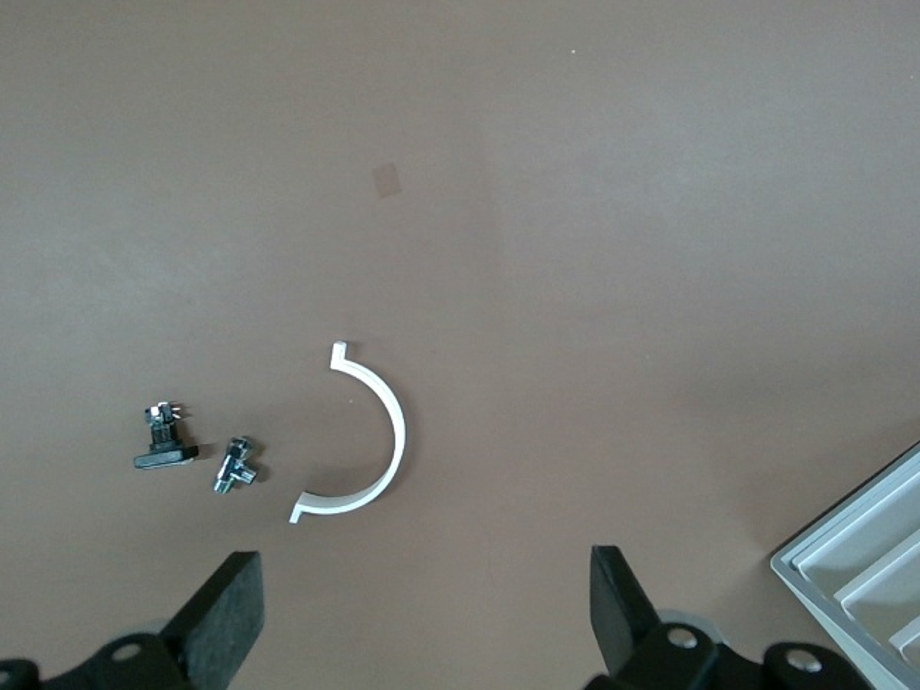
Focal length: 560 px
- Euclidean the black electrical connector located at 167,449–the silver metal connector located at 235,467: 7 centimeters
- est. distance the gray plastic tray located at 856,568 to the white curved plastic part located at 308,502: 55 centimeters
